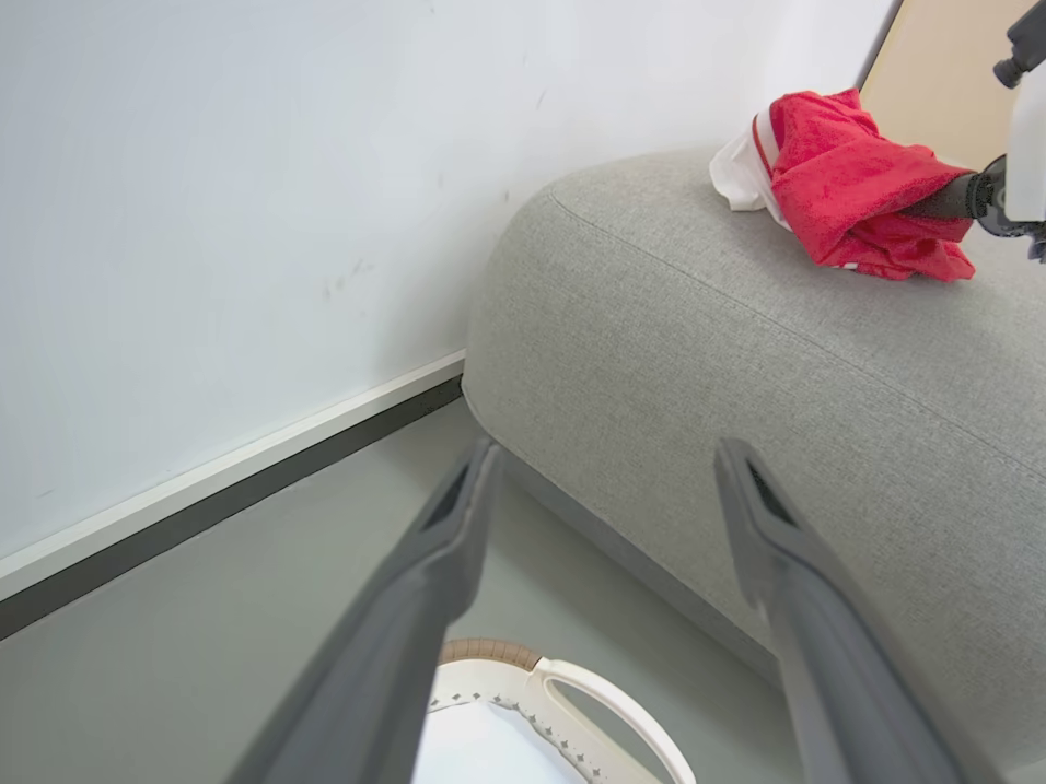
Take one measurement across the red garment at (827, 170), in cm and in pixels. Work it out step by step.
Physical size ≈ 19.0 cm
Edges: (750, 121), (970, 262)
Size in the image = √((970 - 750)² + (262 - 121)²) = 261 px
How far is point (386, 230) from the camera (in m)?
0.478
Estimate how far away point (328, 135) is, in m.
0.389
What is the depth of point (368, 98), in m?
0.398
